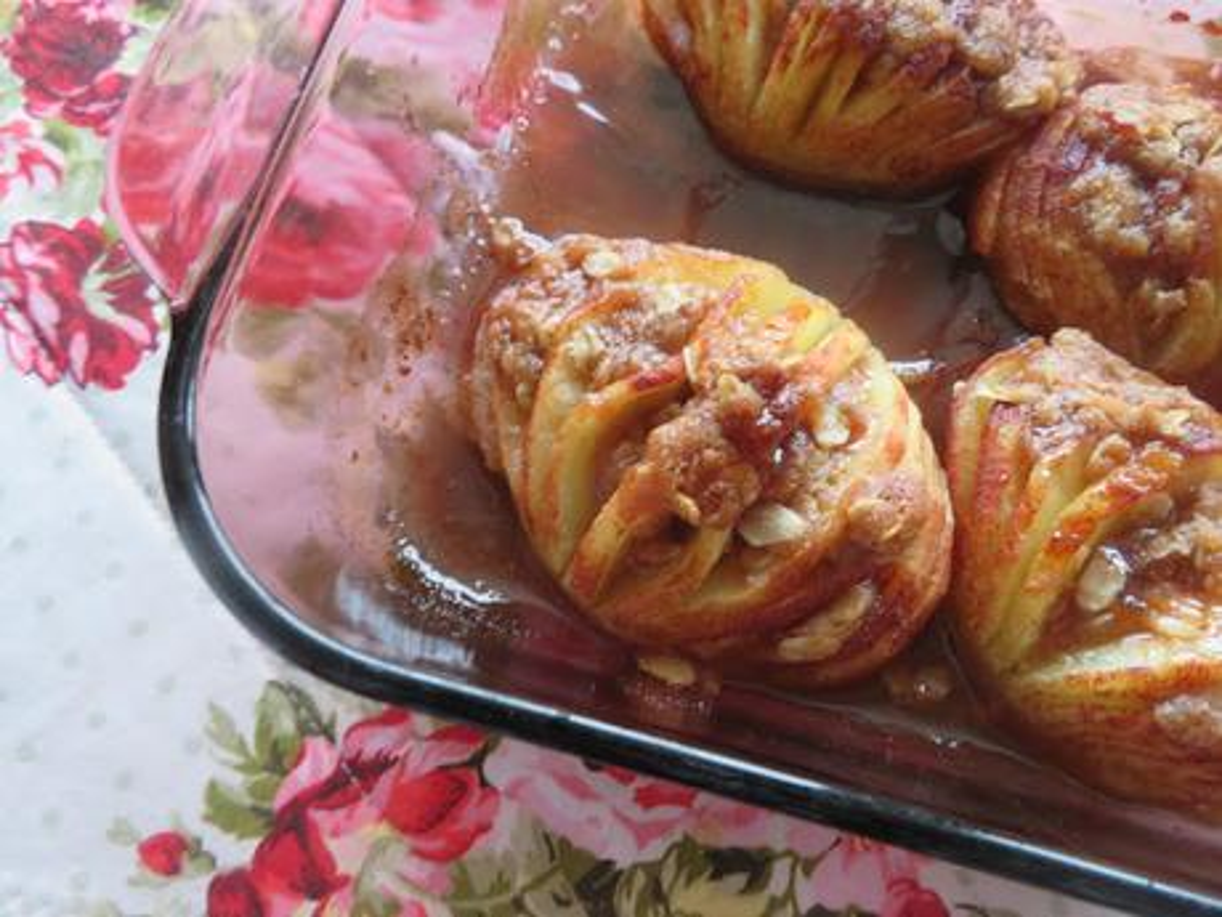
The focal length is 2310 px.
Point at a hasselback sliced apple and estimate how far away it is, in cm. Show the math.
Position in the image: (707, 458)
Edges: (500, 288), (915, 628)
Size in the image = √((915 − 500)² + (628 − 288)²) = 536 px
Actual size ≈ 7.8 cm
Depth = focal length × actual size ÷ size in the image = 2310 × 7.8 ÷ 536 = 33.6 cm
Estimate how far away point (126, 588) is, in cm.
38.0
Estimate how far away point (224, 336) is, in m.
0.335
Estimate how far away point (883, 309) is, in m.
0.381
